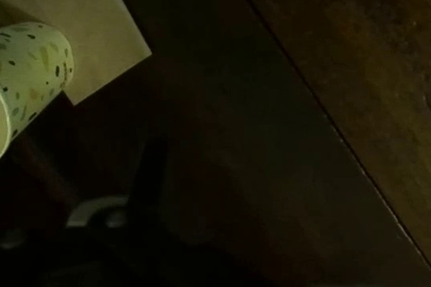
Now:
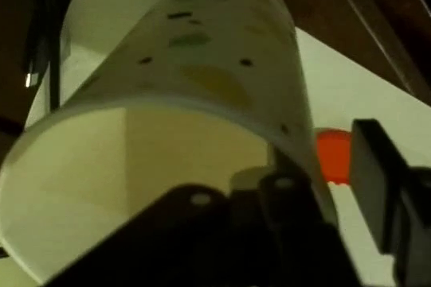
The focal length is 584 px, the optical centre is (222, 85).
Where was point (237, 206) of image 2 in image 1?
on the gripper
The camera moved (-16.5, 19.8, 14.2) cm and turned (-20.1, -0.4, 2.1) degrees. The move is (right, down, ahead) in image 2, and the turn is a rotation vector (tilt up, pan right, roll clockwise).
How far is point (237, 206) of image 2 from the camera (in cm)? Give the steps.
In image 1: it moves with the camera, so can't triangulate
Estimated depth ≈ 12.7 cm
